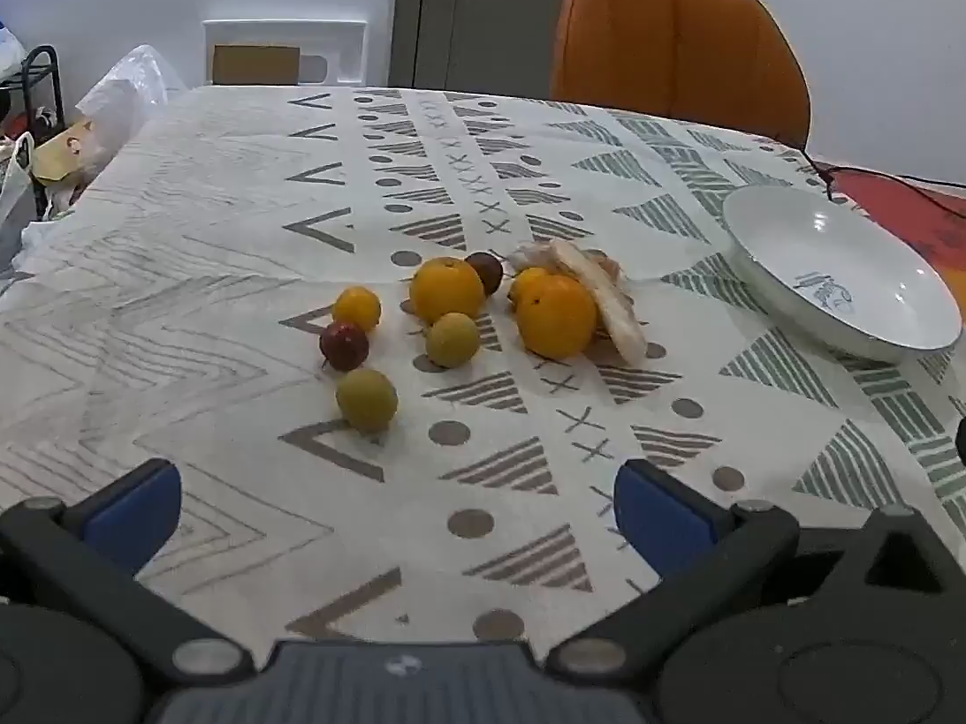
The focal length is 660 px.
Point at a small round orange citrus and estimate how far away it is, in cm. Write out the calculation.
Location: (557, 319)
Edge pixels: (537, 354), (574, 280)
Apparent size = sqrt((574 - 537)**2 + (354 - 280)**2) = 83 px
Real size ~ 4.2 cm
Depth = focal length * real size / apparent size = 660 * 4.2 / 83 = 33.4 cm
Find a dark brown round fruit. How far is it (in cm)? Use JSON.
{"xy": [488, 267], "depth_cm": 36.3}
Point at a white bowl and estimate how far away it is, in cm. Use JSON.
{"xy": [827, 267], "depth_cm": 43.6}
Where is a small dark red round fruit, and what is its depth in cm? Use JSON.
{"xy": [341, 343], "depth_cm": 30.6}
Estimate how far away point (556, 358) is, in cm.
33.4
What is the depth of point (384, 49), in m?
1.76
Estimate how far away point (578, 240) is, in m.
0.43
